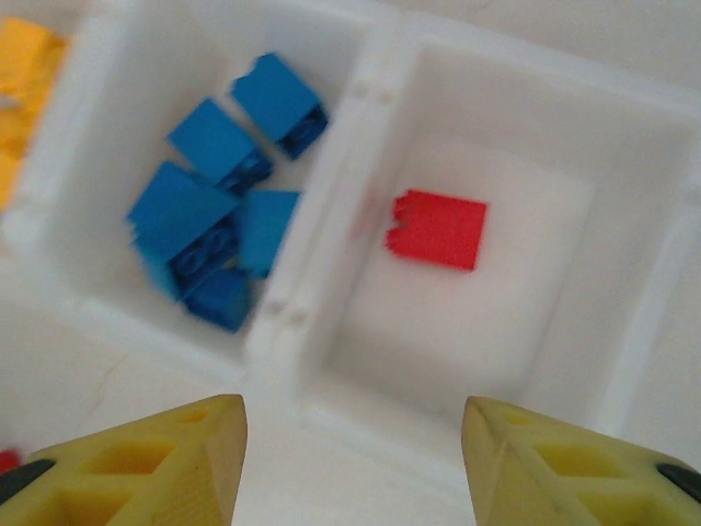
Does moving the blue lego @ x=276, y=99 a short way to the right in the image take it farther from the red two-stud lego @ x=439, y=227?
no
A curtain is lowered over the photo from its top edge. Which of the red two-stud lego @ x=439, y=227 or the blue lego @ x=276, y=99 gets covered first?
the blue lego
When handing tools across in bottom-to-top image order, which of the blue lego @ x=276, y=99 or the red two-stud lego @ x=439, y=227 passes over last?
the blue lego
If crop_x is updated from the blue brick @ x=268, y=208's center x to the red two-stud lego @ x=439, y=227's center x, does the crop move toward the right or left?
right
